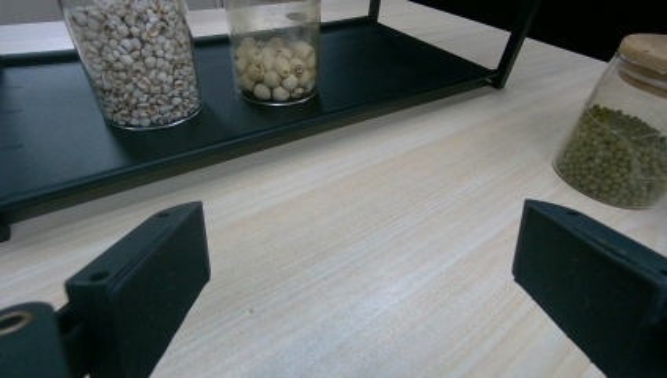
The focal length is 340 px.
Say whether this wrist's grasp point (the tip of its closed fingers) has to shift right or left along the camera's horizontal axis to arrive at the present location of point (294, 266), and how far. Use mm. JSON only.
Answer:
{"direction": "left", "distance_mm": 26}

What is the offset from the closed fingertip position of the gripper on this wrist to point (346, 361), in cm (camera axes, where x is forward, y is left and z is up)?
(0.3, 0.5, -5.1)

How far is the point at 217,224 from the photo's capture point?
16.2 centimetres

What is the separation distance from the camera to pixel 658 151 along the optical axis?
0.167 meters

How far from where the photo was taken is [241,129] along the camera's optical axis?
0.698ft

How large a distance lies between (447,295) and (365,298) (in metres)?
0.034

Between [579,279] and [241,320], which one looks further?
[241,320]

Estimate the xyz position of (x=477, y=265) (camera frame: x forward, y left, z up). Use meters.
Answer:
(0.153, -0.065, -0.034)

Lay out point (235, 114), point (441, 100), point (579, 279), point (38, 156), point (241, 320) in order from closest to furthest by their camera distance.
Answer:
point (579, 279) < point (241, 320) < point (38, 156) < point (235, 114) < point (441, 100)

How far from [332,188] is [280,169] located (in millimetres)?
33

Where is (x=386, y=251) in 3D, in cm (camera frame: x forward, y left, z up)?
(15.6, -2.4, -2.8)

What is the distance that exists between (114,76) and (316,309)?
161 millimetres

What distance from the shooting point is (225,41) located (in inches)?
13.21

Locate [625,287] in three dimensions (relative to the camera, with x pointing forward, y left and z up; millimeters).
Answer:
(63, -54, -18)

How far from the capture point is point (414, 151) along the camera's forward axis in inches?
8.75

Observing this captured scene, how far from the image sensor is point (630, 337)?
62 millimetres

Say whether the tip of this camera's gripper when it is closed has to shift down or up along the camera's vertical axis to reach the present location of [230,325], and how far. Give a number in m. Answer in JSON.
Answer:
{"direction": "down", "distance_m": 0.042}

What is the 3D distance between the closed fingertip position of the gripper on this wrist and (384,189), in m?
0.079

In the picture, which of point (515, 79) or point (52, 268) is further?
point (515, 79)

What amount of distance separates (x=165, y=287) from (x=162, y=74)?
0.511ft

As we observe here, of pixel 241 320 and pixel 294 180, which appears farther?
pixel 294 180

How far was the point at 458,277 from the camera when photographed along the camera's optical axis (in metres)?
0.147

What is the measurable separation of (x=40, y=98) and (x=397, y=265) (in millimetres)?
252

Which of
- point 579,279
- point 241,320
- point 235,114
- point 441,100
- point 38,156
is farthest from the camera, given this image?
point 441,100

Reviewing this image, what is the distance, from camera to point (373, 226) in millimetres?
168

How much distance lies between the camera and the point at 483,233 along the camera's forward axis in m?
0.169

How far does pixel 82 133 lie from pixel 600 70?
0.486 metres
